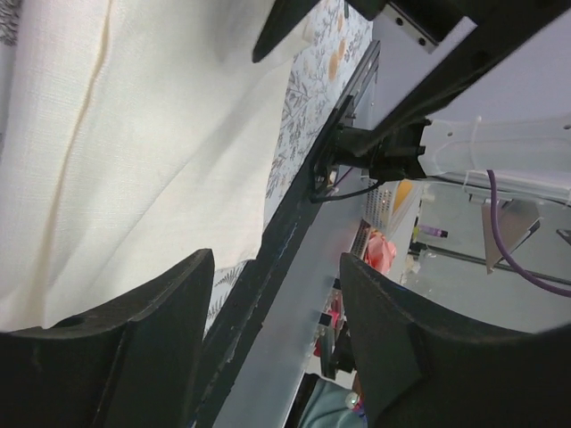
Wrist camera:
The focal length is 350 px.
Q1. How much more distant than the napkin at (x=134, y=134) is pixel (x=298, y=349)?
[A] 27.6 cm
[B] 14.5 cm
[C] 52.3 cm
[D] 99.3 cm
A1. C

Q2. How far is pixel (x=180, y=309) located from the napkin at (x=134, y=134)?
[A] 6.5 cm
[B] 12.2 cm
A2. B

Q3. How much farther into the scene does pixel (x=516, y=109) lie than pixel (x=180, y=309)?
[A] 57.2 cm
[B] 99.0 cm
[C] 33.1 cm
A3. A

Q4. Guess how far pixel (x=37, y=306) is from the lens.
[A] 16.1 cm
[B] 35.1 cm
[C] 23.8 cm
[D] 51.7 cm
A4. A

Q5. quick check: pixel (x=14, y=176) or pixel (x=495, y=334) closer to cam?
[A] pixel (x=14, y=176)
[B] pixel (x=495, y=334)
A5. B

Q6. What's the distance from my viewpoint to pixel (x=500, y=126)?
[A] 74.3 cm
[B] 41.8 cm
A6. B

